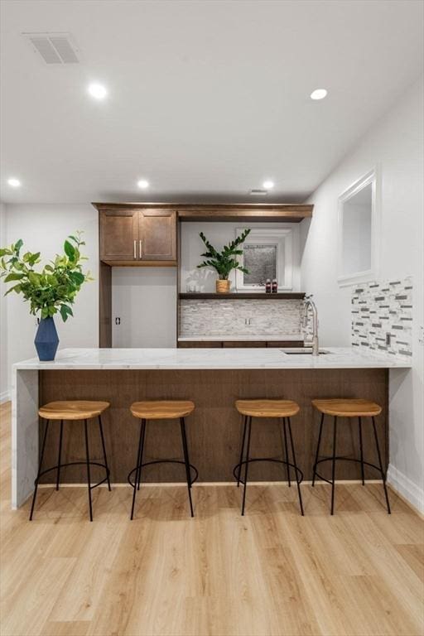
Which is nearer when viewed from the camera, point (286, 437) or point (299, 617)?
point (299, 617)

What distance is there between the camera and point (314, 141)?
319 cm

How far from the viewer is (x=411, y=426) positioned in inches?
95.7

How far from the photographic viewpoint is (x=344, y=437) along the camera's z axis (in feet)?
8.69

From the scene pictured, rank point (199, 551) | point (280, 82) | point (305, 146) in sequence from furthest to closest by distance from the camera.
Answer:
point (305, 146) → point (280, 82) → point (199, 551)

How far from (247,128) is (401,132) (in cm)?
112

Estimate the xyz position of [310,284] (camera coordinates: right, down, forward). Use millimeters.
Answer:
(1196, -405, 4578)

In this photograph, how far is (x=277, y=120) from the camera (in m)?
2.86

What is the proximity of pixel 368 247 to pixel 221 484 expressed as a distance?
232cm

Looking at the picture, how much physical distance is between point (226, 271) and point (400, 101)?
8.60 feet

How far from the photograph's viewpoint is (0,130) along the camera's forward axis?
3.03 m

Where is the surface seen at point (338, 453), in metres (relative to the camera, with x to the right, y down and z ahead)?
(0.88, 0.95, 2.65)

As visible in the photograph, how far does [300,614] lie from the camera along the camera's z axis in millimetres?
1530

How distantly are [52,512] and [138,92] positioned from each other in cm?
272

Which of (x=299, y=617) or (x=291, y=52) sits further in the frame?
(x=291, y=52)

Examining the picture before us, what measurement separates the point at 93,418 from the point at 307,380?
150 cm

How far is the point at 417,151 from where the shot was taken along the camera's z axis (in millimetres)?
2354

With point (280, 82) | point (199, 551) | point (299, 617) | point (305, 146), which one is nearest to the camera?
point (299, 617)

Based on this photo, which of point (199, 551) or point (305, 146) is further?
point (305, 146)

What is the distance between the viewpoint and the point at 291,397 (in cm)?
263

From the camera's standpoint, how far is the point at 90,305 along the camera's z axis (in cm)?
506

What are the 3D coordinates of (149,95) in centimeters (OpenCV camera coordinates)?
(-42, -148, 253)

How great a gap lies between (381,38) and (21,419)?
3010 mm
